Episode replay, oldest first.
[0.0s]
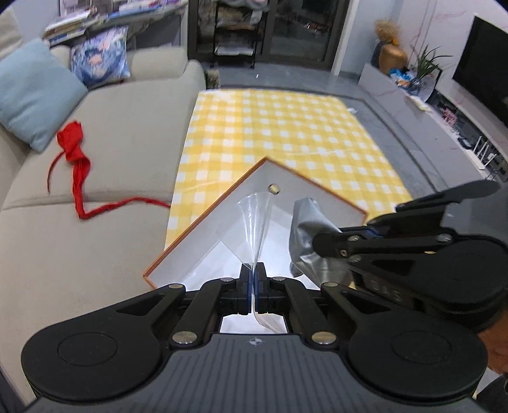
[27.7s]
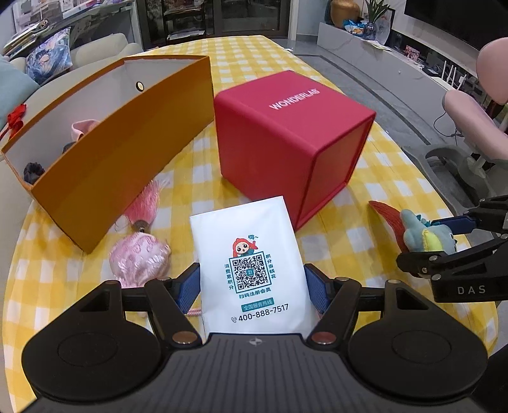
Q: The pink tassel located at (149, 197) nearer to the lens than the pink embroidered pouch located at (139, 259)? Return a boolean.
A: false
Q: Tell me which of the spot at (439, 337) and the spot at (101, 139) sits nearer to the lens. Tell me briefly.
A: Pretty sure it's the spot at (439, 337).
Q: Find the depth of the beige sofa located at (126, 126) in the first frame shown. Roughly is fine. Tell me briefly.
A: Its depth is about 60 centimeters.
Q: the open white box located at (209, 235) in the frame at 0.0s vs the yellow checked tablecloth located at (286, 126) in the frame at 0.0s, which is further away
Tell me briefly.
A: It would be the yellow checked tablecloth.
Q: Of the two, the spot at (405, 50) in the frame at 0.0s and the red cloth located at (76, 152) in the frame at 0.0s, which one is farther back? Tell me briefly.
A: The spot at (405, 50) in the frame at 0.0s is further.
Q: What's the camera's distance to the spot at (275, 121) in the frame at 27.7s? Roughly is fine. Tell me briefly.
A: Somewhere near 17 centimeters.
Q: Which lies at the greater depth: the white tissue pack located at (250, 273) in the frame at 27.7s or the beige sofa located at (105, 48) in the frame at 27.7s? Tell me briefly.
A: It would be the beige sofa.
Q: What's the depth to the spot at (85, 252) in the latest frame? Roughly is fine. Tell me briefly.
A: Approximately 22 centimeters.
